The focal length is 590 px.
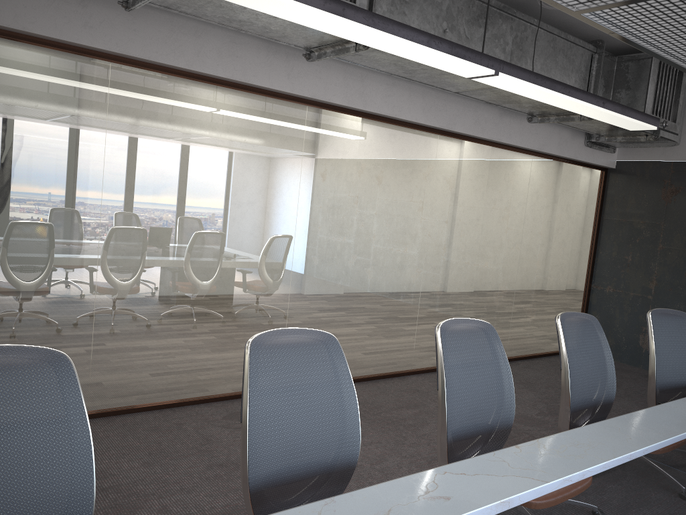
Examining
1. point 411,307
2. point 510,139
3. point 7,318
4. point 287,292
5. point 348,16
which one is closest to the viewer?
point 348,16

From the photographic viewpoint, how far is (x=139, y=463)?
3.51 m

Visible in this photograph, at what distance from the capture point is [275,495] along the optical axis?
2021 millimetres

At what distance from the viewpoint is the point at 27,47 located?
3.56 m

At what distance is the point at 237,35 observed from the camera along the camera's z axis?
4.24 m

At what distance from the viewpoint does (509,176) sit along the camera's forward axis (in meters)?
6.53

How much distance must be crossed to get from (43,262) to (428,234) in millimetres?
3471

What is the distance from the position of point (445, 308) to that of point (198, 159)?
10.1ft

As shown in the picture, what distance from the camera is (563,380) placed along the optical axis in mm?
3117

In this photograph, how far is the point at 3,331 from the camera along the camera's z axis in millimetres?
3689

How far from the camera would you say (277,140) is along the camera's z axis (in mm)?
4691

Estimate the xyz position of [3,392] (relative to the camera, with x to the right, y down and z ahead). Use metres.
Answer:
(-0.88, 0.35, 1.54)

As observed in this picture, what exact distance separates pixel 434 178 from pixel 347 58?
6.22ft

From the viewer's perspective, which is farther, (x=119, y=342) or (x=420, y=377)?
(x=420, y=377)

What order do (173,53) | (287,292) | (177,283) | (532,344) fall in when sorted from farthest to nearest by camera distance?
(532,344) > (287,292) > (177,283) > (173,53)

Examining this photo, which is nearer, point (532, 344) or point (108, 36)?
point (108, 36)

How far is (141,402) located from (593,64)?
4.74m

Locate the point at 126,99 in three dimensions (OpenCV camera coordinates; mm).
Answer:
(-1438, -1050, 3954)

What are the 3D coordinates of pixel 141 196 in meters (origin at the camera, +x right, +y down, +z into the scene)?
(-1.39, -0.42, 4.10)

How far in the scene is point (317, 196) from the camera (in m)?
5.00

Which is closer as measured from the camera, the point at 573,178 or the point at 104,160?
the point at 104,160

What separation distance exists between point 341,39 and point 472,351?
221cm

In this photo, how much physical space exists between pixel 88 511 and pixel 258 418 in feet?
1.84
